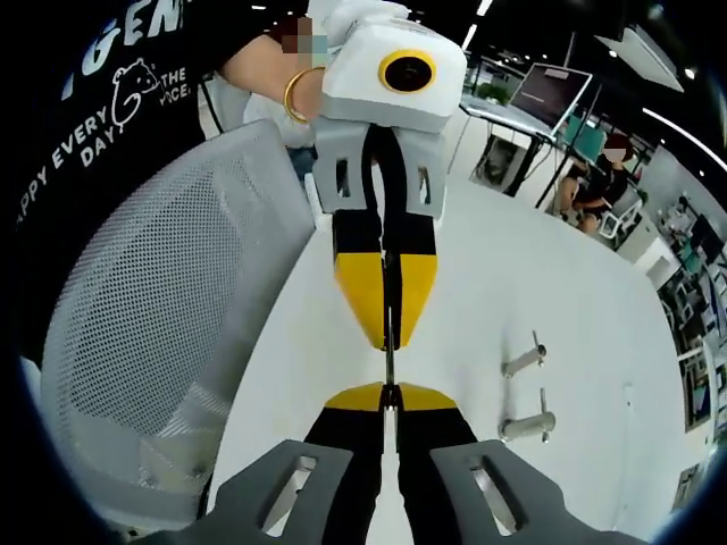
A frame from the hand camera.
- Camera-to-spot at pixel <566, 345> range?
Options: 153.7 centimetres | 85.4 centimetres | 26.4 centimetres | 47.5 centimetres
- 26.4 centimetres
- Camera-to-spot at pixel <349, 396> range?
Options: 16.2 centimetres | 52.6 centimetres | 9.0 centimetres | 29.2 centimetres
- 9.0 centimetres
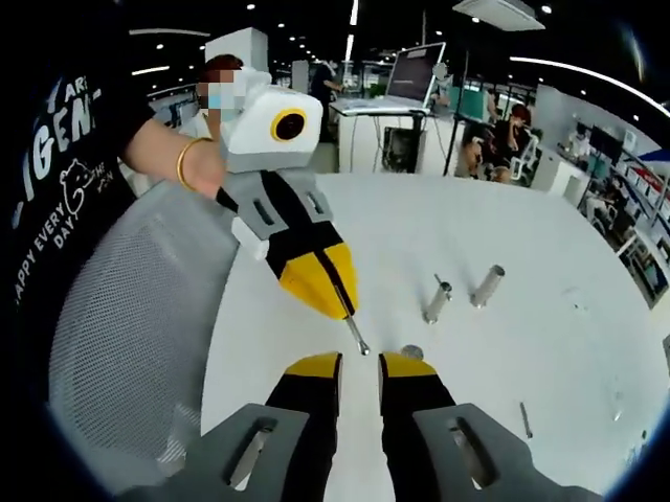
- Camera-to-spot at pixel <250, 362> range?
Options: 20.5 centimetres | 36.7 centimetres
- 20.5 centimetres
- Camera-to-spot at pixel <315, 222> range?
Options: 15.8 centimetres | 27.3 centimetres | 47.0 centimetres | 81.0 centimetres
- 15.8 centimetres
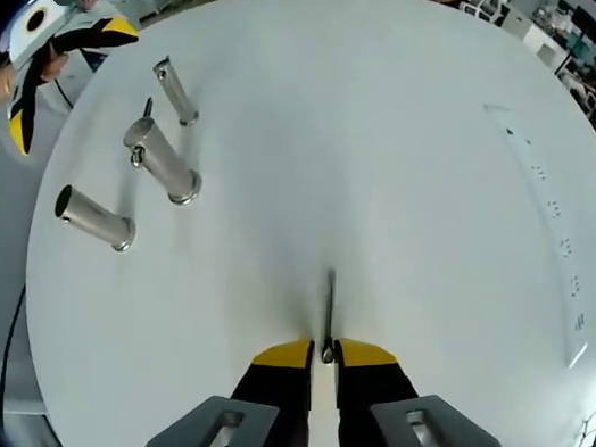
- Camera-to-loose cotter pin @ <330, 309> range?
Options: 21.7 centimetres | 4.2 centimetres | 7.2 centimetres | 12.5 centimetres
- 12.5 centimetres
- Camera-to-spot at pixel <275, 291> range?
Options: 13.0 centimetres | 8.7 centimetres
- 13.0 centimetres
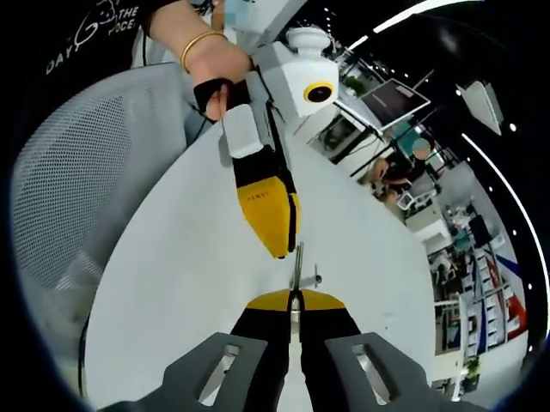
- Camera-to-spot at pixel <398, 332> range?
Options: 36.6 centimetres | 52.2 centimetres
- 36.6 centimetres
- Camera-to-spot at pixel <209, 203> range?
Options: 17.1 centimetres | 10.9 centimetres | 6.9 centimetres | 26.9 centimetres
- 26.9 centimetres
